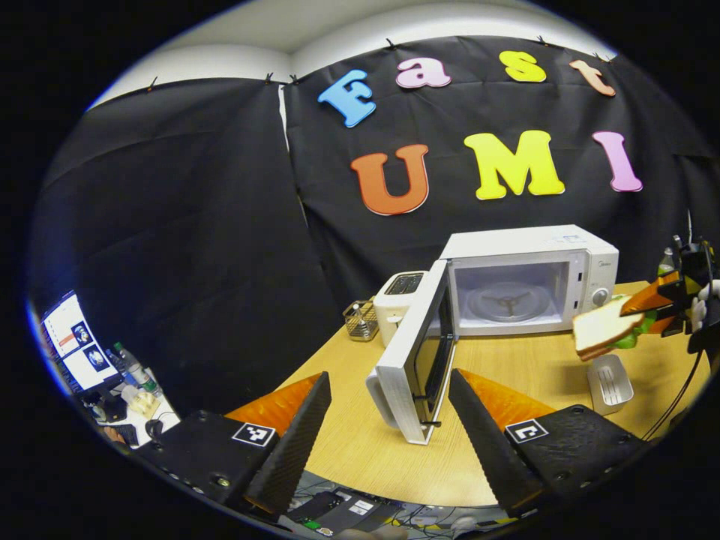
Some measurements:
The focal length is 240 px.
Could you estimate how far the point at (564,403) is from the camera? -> Close to 22.8 cm.
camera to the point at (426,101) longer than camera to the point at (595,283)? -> Yes.
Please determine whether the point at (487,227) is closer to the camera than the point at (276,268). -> Yes.
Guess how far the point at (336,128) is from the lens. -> Maybe 80.9 cm.
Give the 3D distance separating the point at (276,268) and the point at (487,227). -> The distance is about 79.7 cm.
